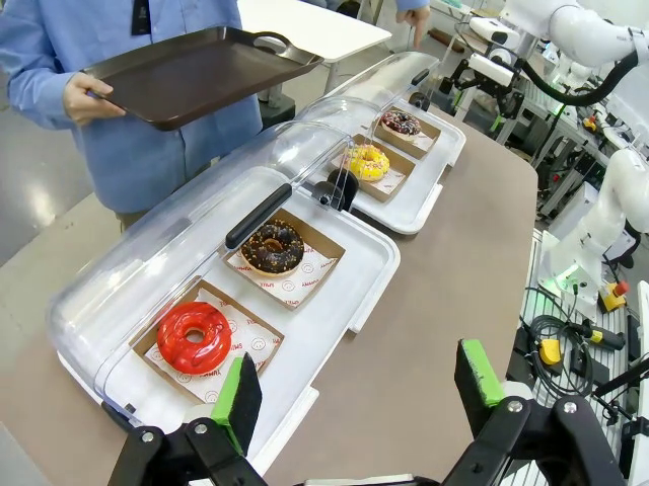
point (582, 51) observed depth:
412 mm.
point (67, 412) observed depth:
340 mm.
point (199, 294) observed depth:
458 mm.
